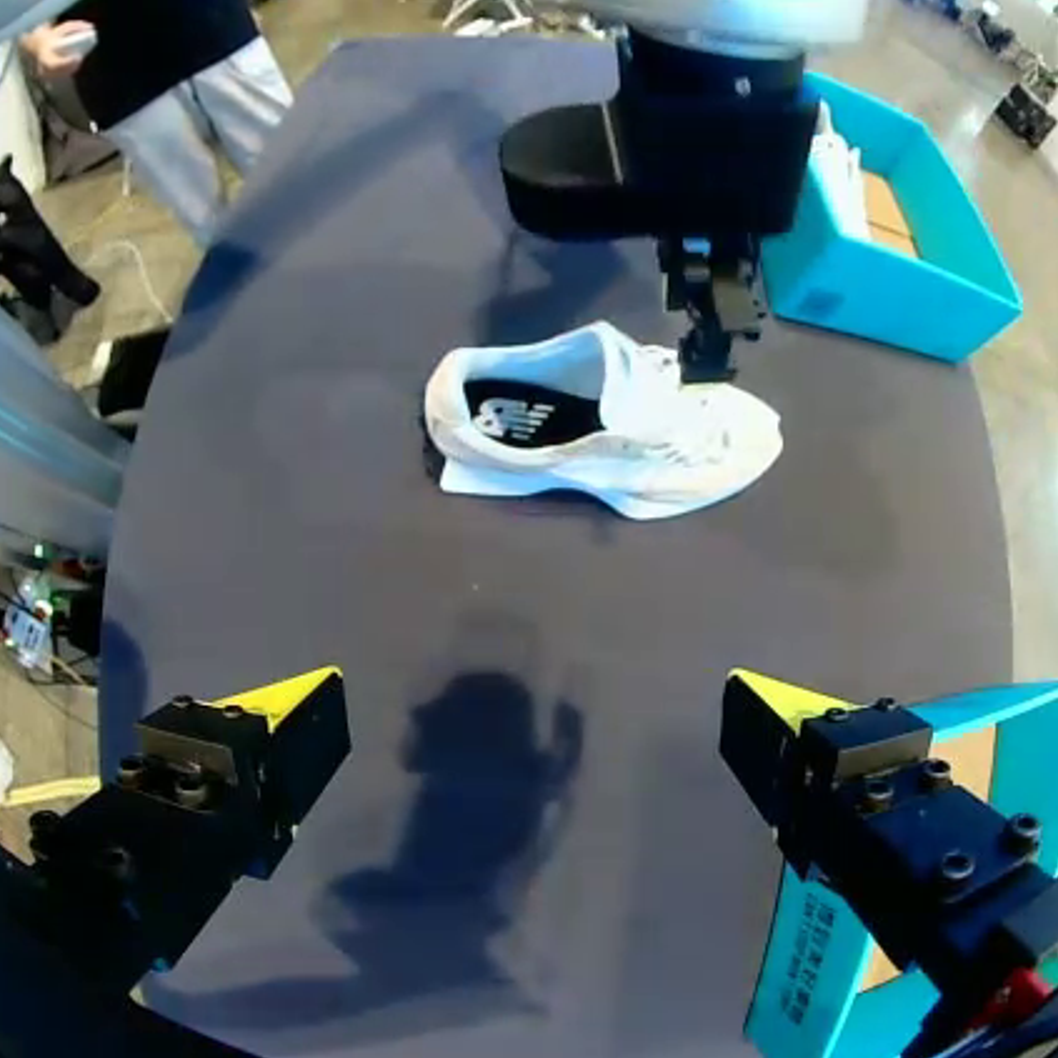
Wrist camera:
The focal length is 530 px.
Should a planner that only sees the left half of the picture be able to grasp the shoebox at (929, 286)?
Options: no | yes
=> no
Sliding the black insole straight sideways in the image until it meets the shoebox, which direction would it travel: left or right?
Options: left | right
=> right
